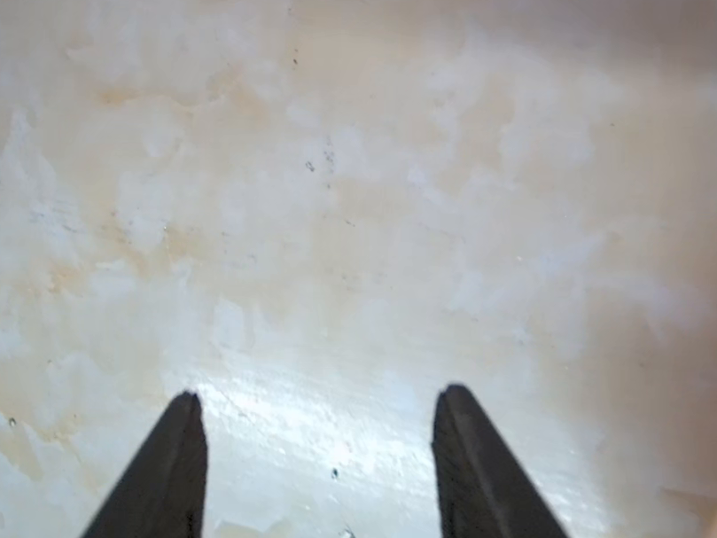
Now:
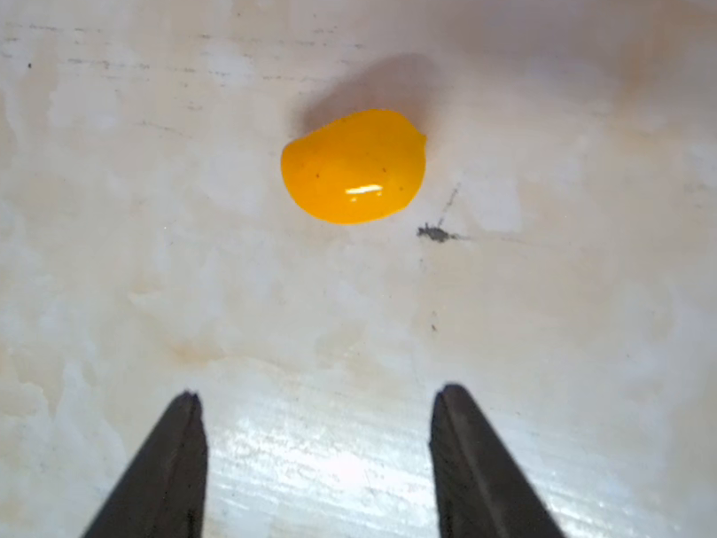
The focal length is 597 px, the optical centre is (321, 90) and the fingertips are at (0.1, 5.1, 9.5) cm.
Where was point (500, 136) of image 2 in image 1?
out of view
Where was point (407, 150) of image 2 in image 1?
out of view
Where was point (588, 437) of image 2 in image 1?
[400, 134]
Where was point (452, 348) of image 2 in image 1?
[308, 77]
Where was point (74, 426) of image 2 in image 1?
[17, 163]
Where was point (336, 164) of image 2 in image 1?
out of view
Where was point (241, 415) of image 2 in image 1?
[147, 143]
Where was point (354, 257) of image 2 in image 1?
[239, 9]
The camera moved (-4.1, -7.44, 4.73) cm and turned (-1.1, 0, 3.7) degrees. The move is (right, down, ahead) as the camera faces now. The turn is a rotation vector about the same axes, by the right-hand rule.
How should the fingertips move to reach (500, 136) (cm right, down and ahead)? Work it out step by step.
Match in image 1: out of view, so can't triangulate
Estimated depth ≈ 15.8 cm
Right of the camera = (x - centre x) * depth / focal length = (500 - 321) * 15.8 / 597 = 4.7 cm
Down from the camera = (y - centre y) * depth / focal length = (136 - 90) * 15.8 / 597 = 1.2 cm
Offset = (right, down, depth) - fingertips = (4.7, 1.2, 15.8) - (0.1, 5.1, 9.5) = (4.6, -3.9, 6.3) cm
Is that point where the fingertips would close? no
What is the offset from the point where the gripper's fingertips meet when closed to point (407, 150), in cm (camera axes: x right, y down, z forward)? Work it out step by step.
Match in image 1: out of view, so can't triangulate
Estimated depth ≈ 14.8 cm
Right of the camera = (x - centre x) * depth / focal length = (407 - 321) * 14.8 / 597 = 2.1 cm
Down from the camera = (y - centre y) * depth / focal length = (150 - 90) * 14.8 / 597 = 1.5 cm
Offset = (right, down, depth) - fingertips = (2.1, 1.5, 14.8) - (0.1, 5.1, 9.5) = (2.0, -3.6, 5.3) cm
Is that point where the fingertips would close? no
